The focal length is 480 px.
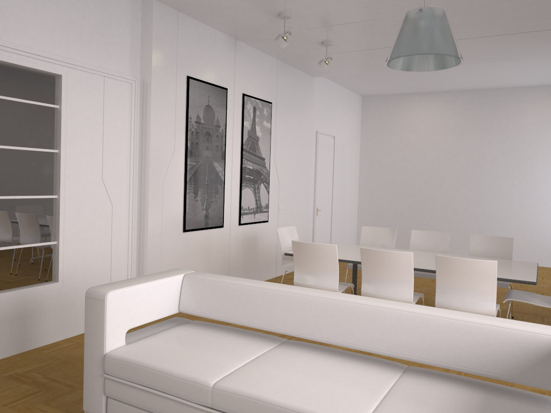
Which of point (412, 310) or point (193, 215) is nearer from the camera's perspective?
point (412, 310)

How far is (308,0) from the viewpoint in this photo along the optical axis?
480cm

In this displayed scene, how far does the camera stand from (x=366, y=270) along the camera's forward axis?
4359mm

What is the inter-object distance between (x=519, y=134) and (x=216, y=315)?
27.7 feet

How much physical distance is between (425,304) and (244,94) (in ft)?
11.8

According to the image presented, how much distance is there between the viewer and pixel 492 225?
9.66m

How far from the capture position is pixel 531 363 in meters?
2.18

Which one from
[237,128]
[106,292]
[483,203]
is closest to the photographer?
[106,292]

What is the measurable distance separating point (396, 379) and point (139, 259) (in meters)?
3.34

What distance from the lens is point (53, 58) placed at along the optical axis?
13.4 feet

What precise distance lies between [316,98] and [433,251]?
13.2 ft

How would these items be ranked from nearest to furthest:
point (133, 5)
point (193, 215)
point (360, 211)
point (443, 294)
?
1. point (443, 294)
2. point (133, 5)
3. point (193, 215)
4. point (360, 211)

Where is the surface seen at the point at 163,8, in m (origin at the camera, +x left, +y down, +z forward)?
(1.18, -1.98, 5.02)

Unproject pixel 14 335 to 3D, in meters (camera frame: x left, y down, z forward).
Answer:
(2.15, 1.15, 3.92)

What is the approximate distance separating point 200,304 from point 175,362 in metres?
0.61

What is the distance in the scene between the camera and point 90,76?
446cm

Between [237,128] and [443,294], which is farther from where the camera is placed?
[237,128]

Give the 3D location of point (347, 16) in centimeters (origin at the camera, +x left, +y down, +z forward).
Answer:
(-79, -197, 523)

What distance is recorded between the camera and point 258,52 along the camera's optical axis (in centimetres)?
668

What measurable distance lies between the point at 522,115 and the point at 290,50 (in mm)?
5393

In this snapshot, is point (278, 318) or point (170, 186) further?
point (170, 186)

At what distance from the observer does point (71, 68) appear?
14.0ft

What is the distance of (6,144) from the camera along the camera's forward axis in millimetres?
3842
